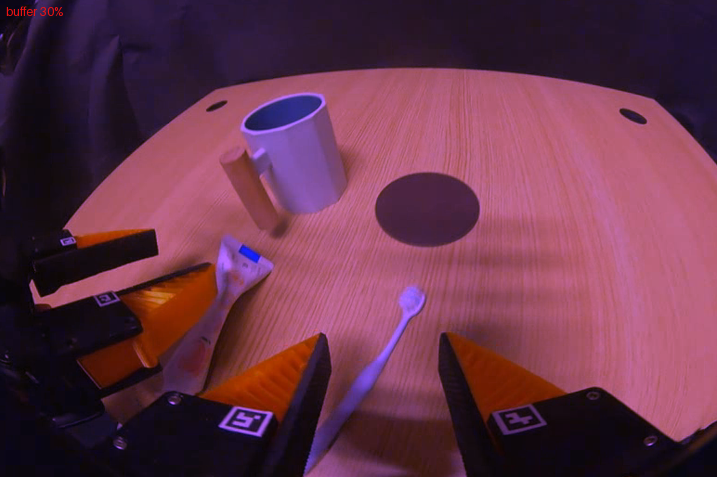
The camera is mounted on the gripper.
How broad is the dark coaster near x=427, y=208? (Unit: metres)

Around 0.085 m across.

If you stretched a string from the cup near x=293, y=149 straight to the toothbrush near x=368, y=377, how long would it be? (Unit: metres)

0.176 m

